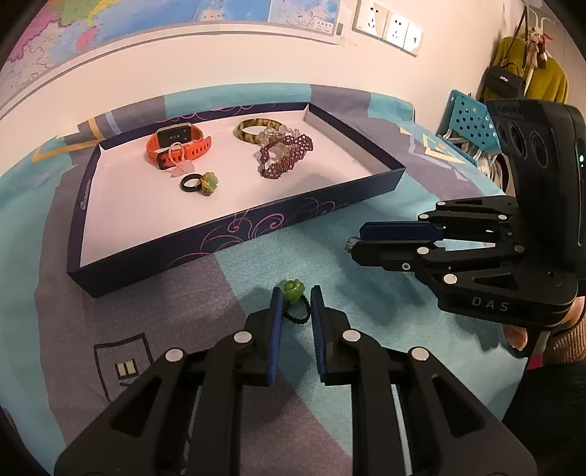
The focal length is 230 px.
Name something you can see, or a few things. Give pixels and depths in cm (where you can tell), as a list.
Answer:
- purple beaded bracelet (285, 156)
- blue perforated rack (471, 123): 57.3 cm
- green flower (295, 298): 13.0 cm
- dark blue tray (234, 234): 14.1 cm
- brown bangle (252, 131)
- green-stone ring (201, 183)

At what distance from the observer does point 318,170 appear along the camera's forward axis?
0.226 m

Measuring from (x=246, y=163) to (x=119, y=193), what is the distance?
132 millimetres

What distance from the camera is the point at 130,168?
18.5cm

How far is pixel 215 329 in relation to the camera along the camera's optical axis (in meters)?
0.113

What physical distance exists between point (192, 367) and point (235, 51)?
0.381m

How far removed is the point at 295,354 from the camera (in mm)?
111

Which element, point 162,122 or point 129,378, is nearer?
point 129,378

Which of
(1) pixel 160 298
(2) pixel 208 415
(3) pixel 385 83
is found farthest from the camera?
(3) pixel 385 83

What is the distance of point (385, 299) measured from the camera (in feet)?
0.465

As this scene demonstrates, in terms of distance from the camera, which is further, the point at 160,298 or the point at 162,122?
the point at 162,122

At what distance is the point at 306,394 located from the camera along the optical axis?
0.097 m

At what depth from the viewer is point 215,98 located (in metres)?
0.277

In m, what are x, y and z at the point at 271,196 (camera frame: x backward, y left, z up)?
(-0.189, 0.020, 0.034)

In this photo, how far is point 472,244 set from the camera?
19.6 cm

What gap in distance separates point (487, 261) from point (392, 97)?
56.1 cm

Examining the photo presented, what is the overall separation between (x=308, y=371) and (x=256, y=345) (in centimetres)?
5.0

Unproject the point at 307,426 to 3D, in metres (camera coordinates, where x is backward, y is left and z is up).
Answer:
(-0.085, -0.006, -0.097)
